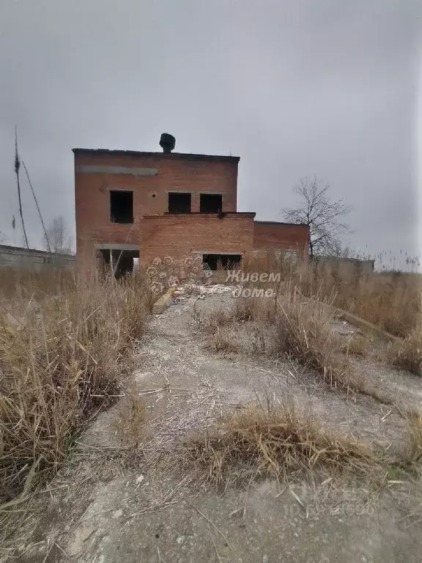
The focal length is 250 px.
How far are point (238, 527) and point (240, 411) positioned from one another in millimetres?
723

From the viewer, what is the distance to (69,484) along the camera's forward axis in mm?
1353

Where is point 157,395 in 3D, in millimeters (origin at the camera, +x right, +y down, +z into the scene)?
(-456, 965, 2150)

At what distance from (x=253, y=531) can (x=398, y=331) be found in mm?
3745

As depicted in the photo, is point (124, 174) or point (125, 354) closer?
point (125, 354)

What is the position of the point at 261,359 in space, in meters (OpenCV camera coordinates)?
(0.59, 0.90, 2.93)

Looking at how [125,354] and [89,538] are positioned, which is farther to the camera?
[125,354]

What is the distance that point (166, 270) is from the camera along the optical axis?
8.49 m

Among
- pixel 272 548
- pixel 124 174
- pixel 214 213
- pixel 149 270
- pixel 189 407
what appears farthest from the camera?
pixel 124 174

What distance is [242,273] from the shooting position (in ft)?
23.5

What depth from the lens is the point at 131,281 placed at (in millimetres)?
4430

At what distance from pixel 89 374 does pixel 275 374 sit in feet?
5.73

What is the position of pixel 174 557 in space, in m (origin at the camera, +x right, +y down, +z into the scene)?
(-0.15, 1.12, 1.03)

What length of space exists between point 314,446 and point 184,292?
16.0ft

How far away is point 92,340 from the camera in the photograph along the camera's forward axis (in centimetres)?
227

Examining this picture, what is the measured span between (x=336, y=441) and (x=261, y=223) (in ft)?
53.8

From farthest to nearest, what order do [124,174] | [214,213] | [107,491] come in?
[124,174], [214,213], [107,491]

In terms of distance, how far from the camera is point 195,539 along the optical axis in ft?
3.59

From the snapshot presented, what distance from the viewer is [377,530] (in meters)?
1.12

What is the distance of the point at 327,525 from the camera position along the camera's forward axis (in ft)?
3.73

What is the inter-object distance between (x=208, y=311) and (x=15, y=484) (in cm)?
337

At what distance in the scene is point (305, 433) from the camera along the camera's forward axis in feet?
4.92

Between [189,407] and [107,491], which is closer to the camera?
[107,491]
